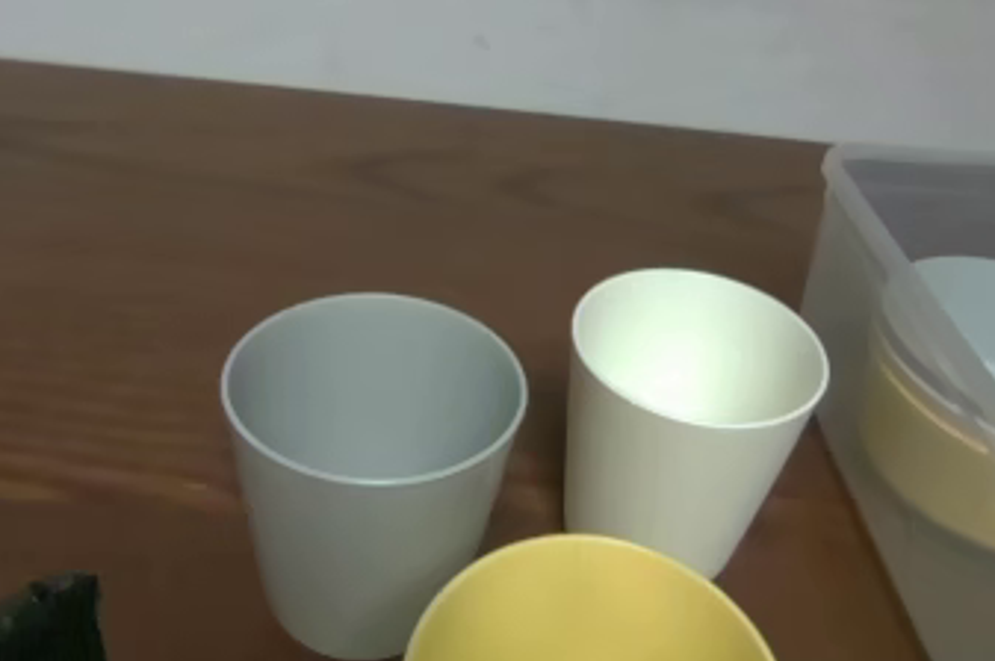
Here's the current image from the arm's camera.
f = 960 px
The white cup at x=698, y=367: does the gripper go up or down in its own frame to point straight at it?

down

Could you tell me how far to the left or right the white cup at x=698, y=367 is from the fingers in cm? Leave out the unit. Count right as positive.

5.1

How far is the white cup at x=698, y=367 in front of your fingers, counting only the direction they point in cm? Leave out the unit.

20.5

